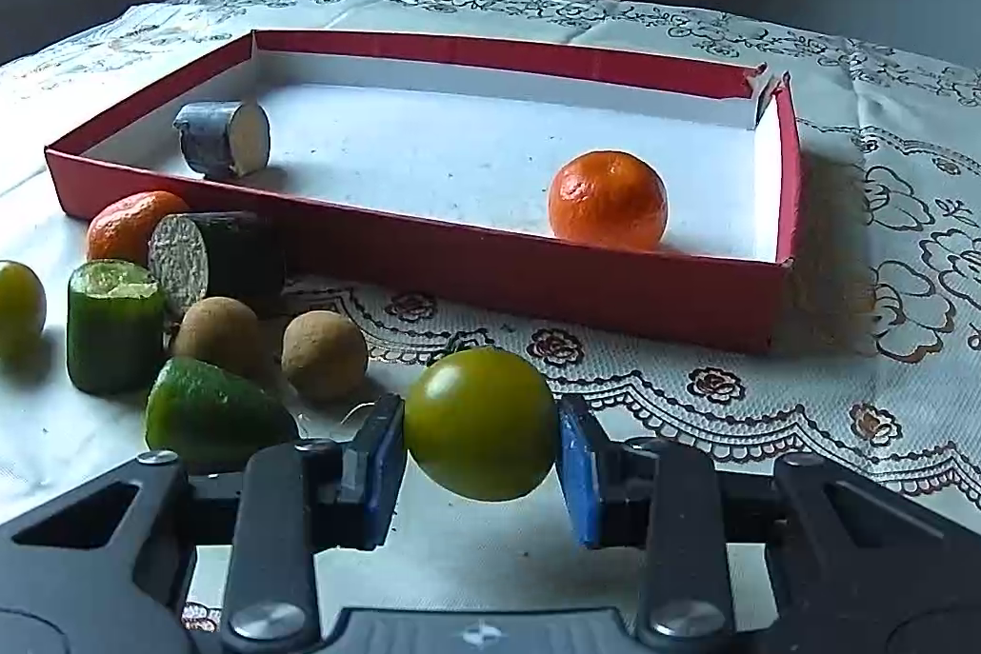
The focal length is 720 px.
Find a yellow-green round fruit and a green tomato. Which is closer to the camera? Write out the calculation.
Yellow-green round fruit: pixel (483, 425), depth ~ 12.9 cm
Green tomato: pixel (1, 296), depth ~ 20.8 cm
Depths: 12.9 < 20.8
Closer: yellow-green round fruit
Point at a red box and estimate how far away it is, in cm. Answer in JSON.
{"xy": [488, 98], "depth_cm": 40.2}
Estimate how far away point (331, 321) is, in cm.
20.5
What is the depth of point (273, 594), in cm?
6.2
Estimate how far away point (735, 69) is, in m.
0.36
